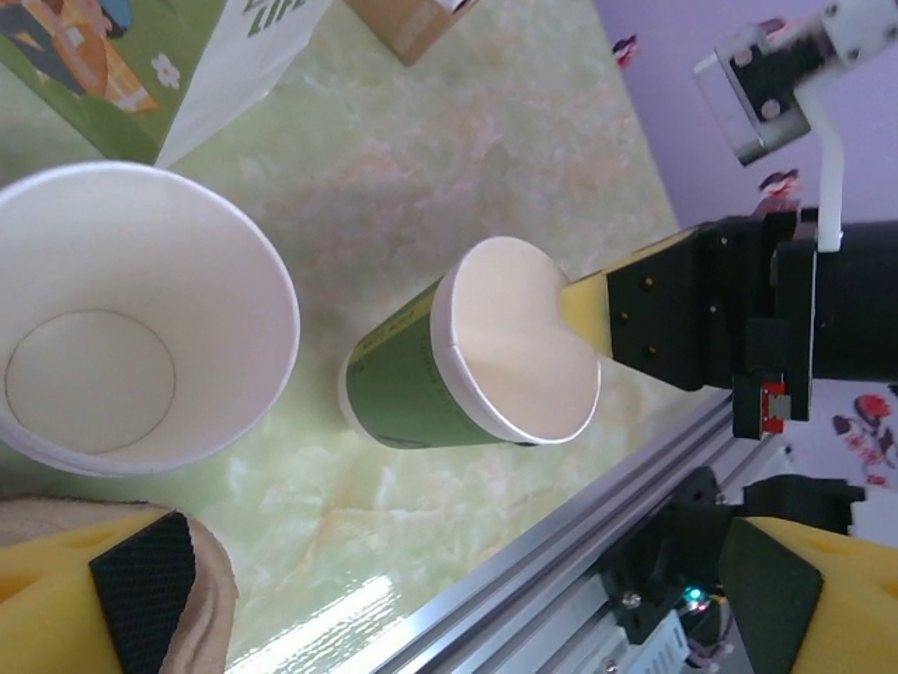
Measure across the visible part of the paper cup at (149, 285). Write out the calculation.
Real size: about 8.8 cm
Edge pixels: (149, 167), (149, 472)
Size in pixels = 472 - 167 = 305 px
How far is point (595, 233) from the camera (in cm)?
54.1
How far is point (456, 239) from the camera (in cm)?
41.7
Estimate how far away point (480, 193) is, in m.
0.449
